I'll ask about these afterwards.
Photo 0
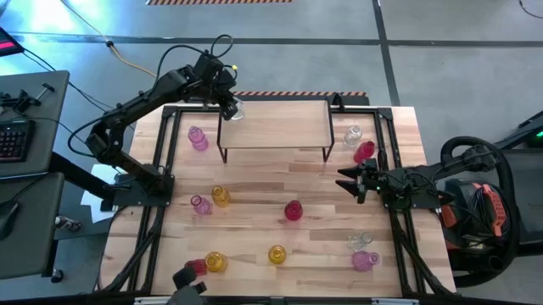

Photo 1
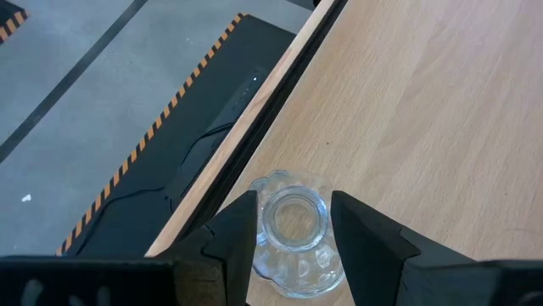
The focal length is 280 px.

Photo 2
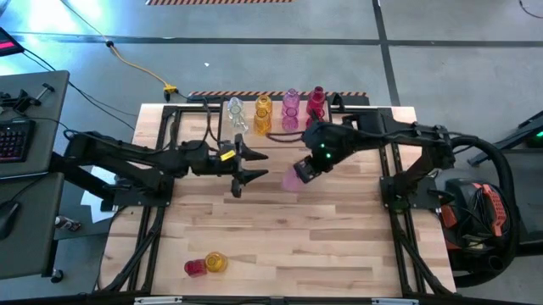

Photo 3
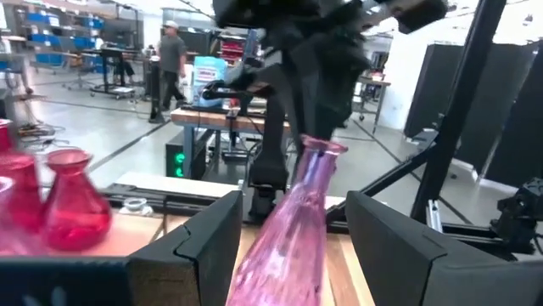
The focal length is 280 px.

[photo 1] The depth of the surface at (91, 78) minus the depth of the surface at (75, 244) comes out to 11 inches.
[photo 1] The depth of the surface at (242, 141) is 14 inches.
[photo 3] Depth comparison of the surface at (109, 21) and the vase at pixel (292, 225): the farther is the surface at (109, 21).
